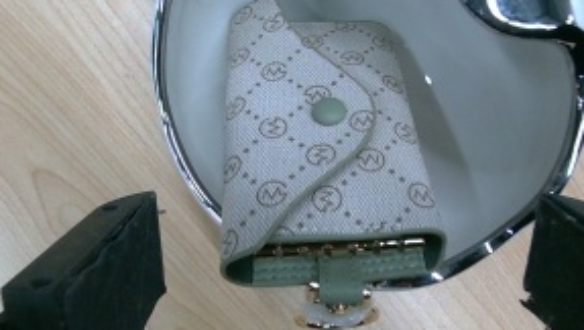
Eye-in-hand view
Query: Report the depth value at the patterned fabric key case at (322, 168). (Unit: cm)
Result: 12.2 cm.
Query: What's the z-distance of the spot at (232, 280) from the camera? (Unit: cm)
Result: 12.5 cm.
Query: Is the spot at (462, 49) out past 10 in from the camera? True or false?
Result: False.
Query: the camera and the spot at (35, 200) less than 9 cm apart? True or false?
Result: False.
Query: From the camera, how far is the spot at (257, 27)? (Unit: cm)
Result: 16.3 cm.
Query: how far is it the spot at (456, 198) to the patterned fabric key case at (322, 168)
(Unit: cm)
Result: 6.4 cm.
